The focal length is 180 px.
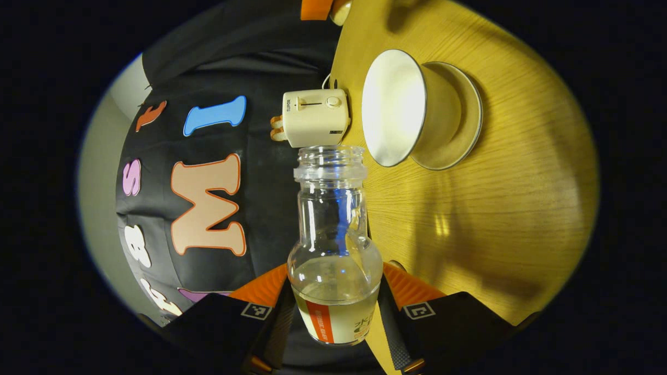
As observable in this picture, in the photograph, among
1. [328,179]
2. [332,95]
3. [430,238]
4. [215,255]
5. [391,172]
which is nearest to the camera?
[328,179]

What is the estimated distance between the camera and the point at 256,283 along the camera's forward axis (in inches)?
3.82

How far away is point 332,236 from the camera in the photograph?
91 millimetres

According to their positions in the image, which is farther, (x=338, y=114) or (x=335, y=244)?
(x=338, y=114)

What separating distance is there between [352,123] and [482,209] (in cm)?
34.6

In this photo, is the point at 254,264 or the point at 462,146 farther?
the point at 254,264

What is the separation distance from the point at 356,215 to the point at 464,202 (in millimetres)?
91

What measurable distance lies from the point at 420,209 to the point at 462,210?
0.06 metres

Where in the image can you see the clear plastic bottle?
(334,248)

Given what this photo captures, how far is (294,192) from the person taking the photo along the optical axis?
52.8 centimetres

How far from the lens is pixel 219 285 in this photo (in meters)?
0.41

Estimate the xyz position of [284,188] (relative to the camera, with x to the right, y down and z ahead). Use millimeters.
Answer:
(-150, 4, 522)

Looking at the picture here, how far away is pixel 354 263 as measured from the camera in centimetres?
9.0

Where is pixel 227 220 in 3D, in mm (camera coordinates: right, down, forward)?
(-329, 112, 464)

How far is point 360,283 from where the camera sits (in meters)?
0.09

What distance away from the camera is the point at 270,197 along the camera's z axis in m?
0.51

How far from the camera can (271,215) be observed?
19.79 inches
